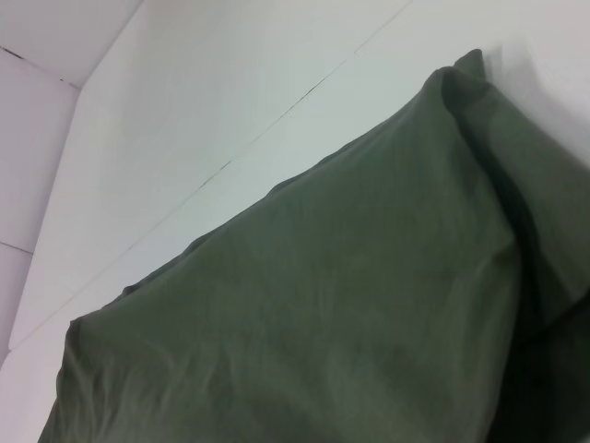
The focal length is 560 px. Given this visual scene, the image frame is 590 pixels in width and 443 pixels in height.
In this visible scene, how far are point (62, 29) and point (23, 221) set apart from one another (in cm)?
36.1

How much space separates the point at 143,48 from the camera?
89.8cm

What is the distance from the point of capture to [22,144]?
1.054 metres

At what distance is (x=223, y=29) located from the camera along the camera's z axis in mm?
631

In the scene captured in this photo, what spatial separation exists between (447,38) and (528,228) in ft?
0.469

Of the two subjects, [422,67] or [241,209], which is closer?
[422,67]

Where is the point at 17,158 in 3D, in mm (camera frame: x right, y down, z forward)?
(-521, -122, 1038)

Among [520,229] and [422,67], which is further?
[422,67]

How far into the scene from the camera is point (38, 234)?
3.345 ft

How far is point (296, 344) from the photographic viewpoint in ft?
1.030

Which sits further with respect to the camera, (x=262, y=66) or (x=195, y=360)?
(x=262, y=66)

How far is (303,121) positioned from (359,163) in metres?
0.100

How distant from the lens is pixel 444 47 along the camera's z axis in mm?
321

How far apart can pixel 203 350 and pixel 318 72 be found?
221 millimetres

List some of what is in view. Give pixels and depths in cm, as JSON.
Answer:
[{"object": "shirt", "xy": [304, 323], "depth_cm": 31.6}, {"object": "table", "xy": [231, 83], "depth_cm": 55.4}]

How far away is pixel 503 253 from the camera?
0.231m

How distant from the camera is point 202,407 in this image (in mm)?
364

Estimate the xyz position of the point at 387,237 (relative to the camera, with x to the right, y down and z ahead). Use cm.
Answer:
(4.5, 0.7, 28.9)
